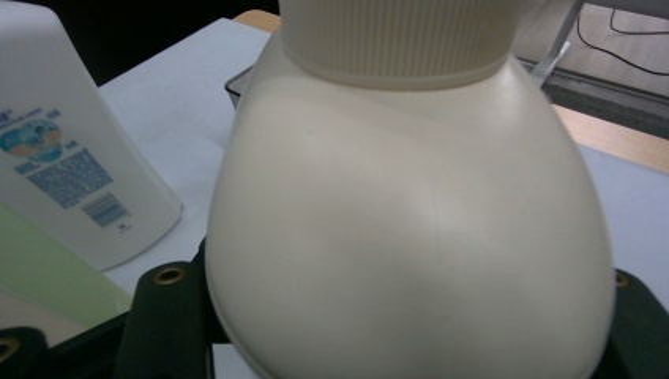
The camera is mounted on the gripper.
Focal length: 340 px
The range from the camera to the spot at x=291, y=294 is 60 mm.
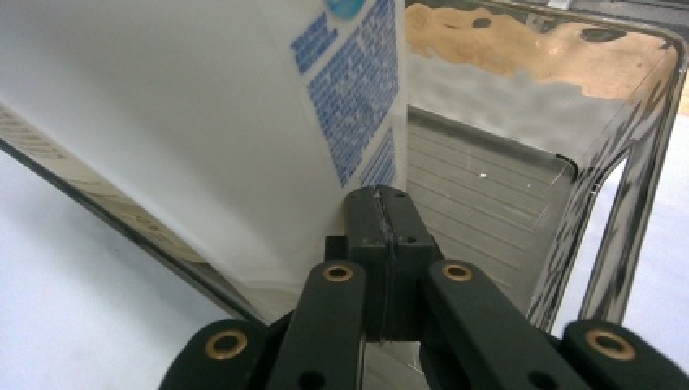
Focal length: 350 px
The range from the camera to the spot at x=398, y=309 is 79 mm.
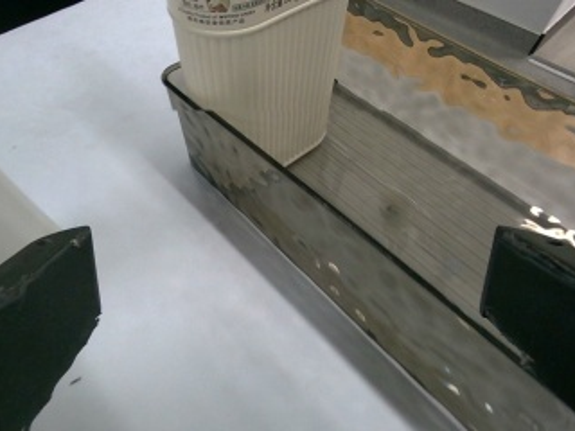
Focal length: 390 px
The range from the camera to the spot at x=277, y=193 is 196 mm.
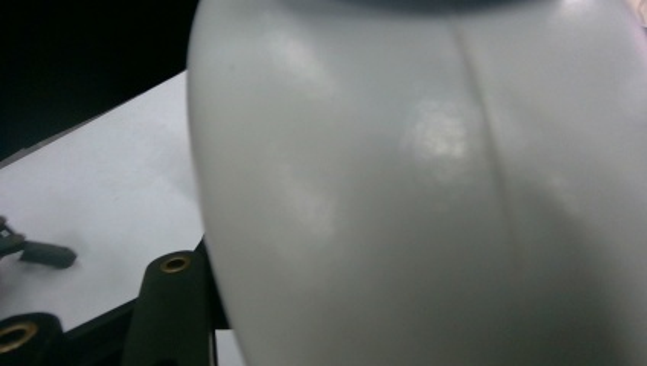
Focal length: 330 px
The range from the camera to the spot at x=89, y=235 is 348 mm.
